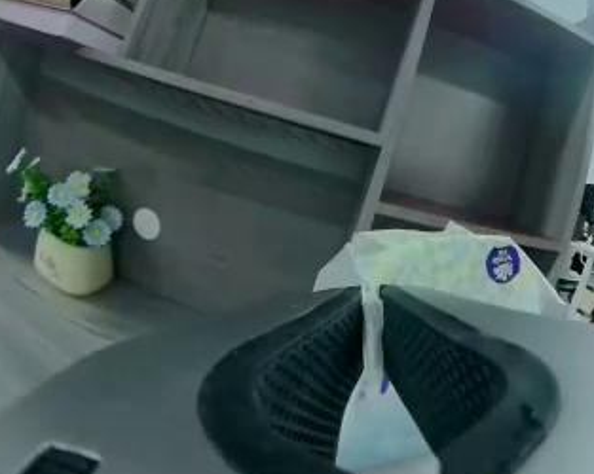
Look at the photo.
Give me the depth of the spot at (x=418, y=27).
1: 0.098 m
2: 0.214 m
2
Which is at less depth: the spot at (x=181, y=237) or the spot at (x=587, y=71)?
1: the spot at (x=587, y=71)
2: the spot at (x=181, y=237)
1
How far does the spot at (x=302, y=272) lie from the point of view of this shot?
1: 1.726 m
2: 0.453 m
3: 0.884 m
2
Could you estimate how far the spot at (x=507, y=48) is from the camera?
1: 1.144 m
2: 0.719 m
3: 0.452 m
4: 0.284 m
4
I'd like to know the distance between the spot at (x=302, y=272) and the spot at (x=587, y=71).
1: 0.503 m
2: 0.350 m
1
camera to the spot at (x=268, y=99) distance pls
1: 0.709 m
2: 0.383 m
2
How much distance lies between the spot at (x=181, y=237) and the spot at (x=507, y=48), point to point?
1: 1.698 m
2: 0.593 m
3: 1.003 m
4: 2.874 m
2
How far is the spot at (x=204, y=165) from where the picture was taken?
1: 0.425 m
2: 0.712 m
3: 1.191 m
1
